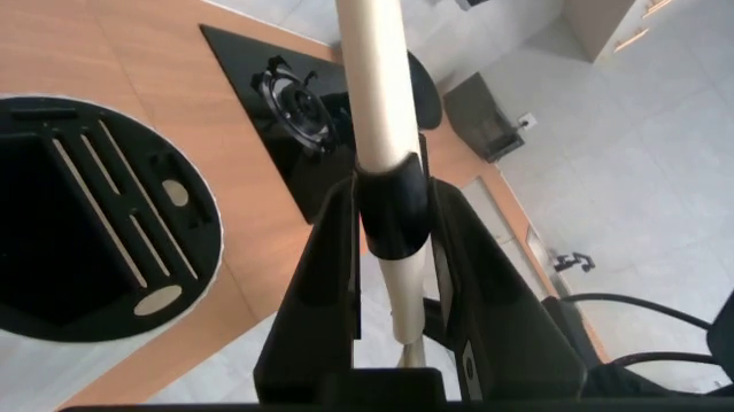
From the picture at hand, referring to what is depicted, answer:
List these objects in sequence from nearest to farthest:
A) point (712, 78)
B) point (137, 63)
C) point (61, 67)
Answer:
point (61, 67)
point (137, 63)
point (712, 78)

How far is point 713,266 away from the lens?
1774 millimetres

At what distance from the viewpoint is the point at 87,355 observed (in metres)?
0.166

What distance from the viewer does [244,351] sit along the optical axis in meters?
1.309

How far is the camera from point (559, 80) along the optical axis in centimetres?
191.2

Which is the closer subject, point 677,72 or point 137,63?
point 137,63

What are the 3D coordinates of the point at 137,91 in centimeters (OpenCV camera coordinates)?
(-30.9, -15.4, 50.2)

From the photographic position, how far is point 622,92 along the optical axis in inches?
71.73

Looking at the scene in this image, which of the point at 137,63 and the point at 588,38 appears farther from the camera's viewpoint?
the point at 588,38

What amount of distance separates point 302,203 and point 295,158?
101 mm

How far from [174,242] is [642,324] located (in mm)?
1941

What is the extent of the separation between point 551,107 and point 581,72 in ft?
0.672

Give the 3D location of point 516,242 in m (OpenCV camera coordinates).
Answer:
(0.701, 0.174, 1.770)

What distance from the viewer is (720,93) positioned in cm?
168.2

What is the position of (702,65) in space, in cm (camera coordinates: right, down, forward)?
(151.2, -63.2, 169.3)

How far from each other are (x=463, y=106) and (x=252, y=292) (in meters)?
1.542

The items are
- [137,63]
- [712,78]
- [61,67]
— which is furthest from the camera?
[712,78]

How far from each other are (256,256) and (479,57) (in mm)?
1703

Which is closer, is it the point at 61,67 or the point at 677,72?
the point at 61,67

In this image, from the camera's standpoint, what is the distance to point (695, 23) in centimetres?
168.2

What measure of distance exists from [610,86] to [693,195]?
0.646 meters

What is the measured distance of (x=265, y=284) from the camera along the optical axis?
0.515 metres

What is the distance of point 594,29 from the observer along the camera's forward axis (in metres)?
1.589
